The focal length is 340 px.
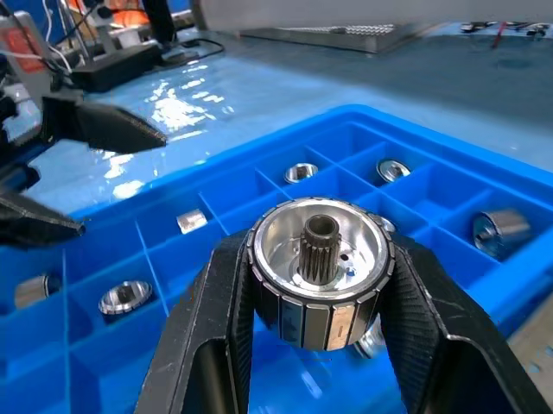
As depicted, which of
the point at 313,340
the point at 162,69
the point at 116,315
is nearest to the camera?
the point at 313,340

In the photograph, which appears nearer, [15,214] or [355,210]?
[355,210]

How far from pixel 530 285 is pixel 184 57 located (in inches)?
37.98

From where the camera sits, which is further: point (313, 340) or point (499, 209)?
point (499, 209)

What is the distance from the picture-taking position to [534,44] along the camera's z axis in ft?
1.853

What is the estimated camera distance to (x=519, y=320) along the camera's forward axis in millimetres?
152

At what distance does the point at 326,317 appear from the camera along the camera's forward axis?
72mm

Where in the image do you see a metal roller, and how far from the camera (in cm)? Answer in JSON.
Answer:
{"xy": [317, 268], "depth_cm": 7.6}

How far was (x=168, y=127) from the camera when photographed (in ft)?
1.728

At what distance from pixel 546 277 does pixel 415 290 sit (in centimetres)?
12.8

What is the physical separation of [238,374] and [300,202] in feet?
0.148

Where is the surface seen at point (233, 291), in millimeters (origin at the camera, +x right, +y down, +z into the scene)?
(-7, 16, 68)

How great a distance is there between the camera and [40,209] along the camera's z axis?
0.131m

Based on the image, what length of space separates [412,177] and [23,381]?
26.3 cm

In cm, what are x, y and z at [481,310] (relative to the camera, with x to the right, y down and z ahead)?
(4.1, 1.9, 6.4)

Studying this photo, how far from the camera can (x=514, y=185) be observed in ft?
0.663

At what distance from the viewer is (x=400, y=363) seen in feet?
0.237

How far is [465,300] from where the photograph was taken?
65mm
